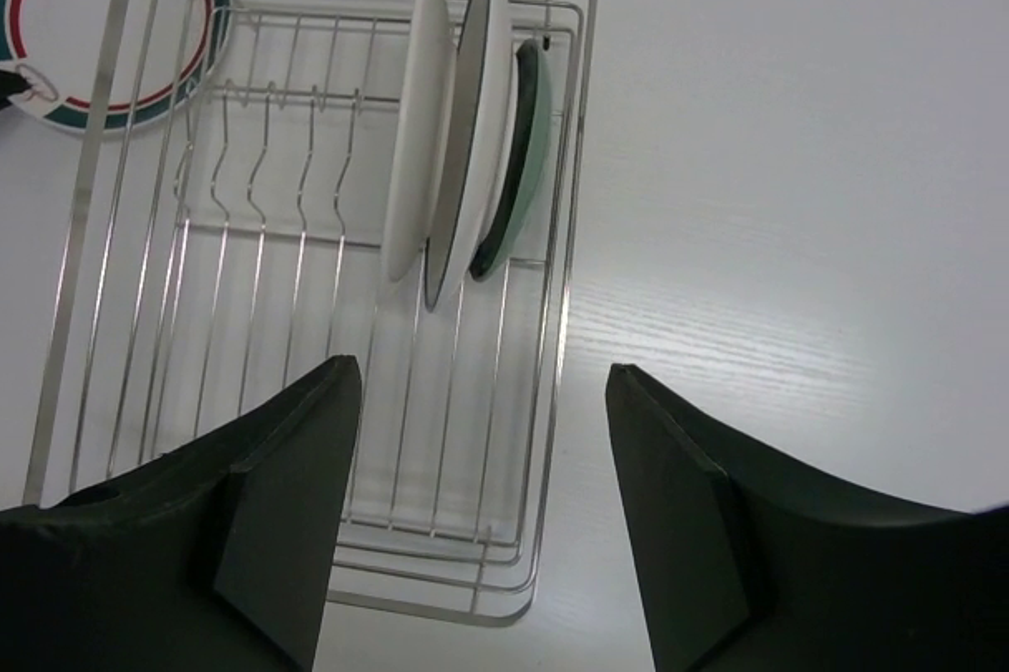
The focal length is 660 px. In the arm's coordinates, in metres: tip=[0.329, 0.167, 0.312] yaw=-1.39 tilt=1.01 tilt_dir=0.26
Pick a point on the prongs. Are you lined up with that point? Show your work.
Prongs: pixel (264, 155)
Spot straight below the gripper: (537, 378)
Error right in the picture ≈ -0.206 m
Error up in the picture ≈ 0.172 m
Picture right, in the arm's axes = (cos(yaw), sin(yaw)) = (cos(-1.39), sin(-1.39)) = (0.180, -0.984)
Picture up, in the arm's axes = (-sin(yaw), cos(yaw)) = (0.984, 0.180)
Move = error right · picture right + error up · picture up = -0.206 · (0.180, -0.984) + 0.172 · (0.984, 0.180) = (0.132, 0.234) m
Goal = tip + move = (0.329, 0.167) + (0.132, 0.234) = (0.461, 0.401) m
Length of the move = √(0.132² + 0.234²) = 0.269 m
Lined up (within 0.02 m)? 0.269 ≥ 0.02, so no
